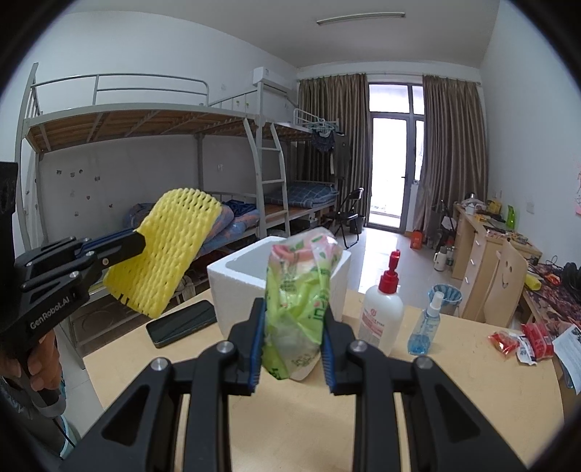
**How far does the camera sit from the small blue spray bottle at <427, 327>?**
12.2 in.

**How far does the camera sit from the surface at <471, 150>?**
87.1 in.

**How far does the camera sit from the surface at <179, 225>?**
6.2 in.

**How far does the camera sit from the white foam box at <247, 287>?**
10.9 in.

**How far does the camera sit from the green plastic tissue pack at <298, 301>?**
3.7 in.

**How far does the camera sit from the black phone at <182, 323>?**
15.6 in.

